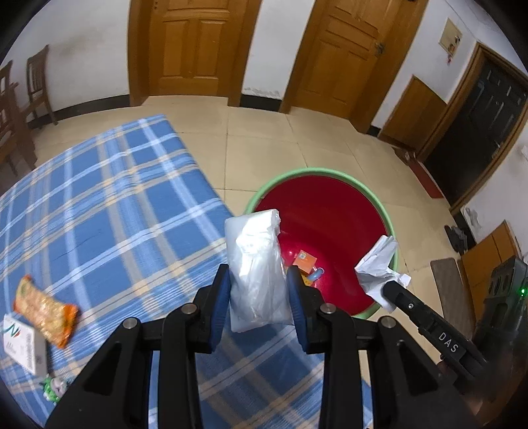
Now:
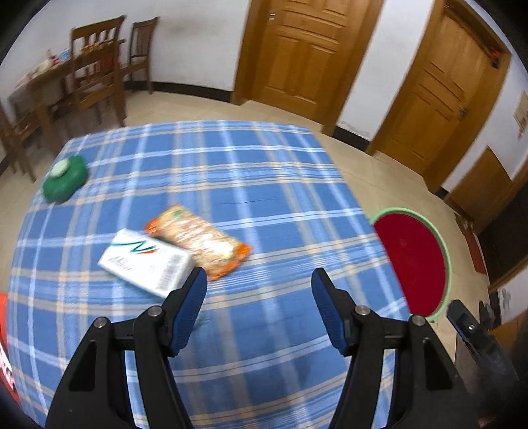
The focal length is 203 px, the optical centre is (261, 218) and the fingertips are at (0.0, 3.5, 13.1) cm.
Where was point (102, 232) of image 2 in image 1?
out of view
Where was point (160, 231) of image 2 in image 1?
[19, 310]
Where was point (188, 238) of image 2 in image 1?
[32, 312]
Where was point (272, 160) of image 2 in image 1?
[104, 179]
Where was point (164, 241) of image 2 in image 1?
[22, 320]
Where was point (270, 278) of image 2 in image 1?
[104, 336]
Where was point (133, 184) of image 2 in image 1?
[6, 262]
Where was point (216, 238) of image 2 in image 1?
[48, 307]
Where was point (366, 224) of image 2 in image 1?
[223, 220]
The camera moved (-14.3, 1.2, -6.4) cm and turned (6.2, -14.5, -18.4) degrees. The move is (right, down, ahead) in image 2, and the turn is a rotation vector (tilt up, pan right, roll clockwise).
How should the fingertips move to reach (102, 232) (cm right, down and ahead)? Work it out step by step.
Match in image 1: out of view, so can't triangulate
Depth by eye ≈ 18.9 cm
Right of the camera ≈ -19.2 cm
Down from the camera ≈ 1.7 cm
From the fingertips = (right, down, depth) − fingertips = (-19.2, 1.7, 18.9) − (0.0, 3.5, 13.1) = (-19.2, -1.8, 5.8) cm
If I closed now, would that point be between the fingertips? no
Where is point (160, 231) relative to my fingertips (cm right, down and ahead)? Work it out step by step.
Match in image 1: (19, 310)
Lens distortion: too large to triangulate
Depth by eye ≈ 18.8 cm
Right of the camera ≈ -10.3 cm
Down from the camera ≈ 1.4 cm
From the fingertips = (right, down, depth) − fingertips = (-10.3, 1.4, 18.8) − (0.0, 3.5, 13.1) = (-10.3, -2.1, 5.7) cm
If I closed now, would that point be between the fingertips? no
